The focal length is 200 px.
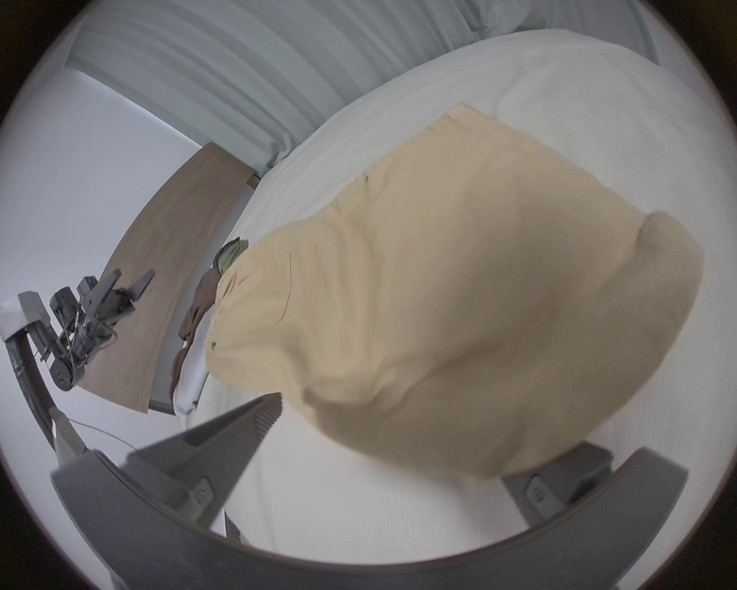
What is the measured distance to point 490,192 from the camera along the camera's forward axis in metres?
0.12

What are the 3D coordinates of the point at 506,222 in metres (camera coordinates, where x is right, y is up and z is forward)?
(0.083, 0.044, 0.101)

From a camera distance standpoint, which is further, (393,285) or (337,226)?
(337,226)

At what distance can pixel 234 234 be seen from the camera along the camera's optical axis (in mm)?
758

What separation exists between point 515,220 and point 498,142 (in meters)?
0.09

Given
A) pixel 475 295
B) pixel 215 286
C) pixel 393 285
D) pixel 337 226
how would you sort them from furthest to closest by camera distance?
pixel 215 286 → pixel 337 226 → pixel 393 285 → pixel 475 295

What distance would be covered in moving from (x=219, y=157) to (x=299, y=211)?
4.091 feet

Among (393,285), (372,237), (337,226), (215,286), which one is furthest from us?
(215,286)

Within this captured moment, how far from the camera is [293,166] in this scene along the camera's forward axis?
639 millimetres

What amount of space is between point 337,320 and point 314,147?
0.71 meters

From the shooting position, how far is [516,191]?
0.338 ft

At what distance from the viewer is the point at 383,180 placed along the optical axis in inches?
7.12

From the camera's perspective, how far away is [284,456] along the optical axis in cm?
13.6

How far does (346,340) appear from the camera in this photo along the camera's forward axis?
133mm

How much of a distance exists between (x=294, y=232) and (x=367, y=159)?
0.15 m

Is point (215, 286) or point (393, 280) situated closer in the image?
point (393, 280)

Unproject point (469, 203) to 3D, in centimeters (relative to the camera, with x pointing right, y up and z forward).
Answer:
(7.0, 6.4, 12.2)

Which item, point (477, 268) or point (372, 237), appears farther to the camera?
point (372, 237)

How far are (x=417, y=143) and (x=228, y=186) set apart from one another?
1.31m

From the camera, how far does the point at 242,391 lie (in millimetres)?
217

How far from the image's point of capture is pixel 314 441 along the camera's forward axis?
4.94 inches

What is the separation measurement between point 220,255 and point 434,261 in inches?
23.71

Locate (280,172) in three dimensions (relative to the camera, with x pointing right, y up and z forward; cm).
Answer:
(-39.5, 55.9, 77.2)
